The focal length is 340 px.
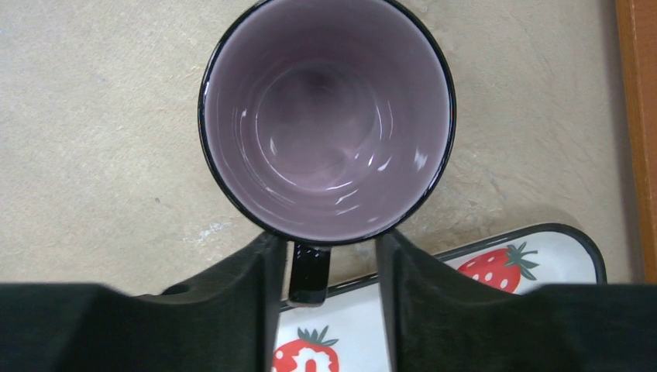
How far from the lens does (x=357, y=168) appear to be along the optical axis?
0.510ft

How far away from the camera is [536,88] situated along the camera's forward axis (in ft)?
0.688

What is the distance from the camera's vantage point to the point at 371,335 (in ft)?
0.719

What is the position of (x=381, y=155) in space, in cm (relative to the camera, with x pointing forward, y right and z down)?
(14.8, 2.0, -1.6)

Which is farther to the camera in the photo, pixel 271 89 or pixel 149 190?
pixel 149 190

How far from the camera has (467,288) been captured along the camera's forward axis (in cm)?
7.4

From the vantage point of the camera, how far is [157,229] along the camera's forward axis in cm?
19.7

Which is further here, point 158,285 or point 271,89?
point 158,285

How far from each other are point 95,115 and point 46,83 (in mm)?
28

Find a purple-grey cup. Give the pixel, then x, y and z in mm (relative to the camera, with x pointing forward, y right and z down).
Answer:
[325,115], at (164, -4, -37)

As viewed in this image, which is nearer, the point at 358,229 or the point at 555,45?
the point at 358,229

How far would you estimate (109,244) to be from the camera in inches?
7.70

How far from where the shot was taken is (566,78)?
21.1 centimetres

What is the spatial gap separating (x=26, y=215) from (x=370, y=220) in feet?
0.650

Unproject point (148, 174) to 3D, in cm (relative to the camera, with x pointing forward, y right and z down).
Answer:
(19.2, -10.7, -1.0)

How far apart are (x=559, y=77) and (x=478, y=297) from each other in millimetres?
205

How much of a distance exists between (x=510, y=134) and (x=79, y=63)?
0.834 ft

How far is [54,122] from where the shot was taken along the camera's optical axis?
0.183 metres
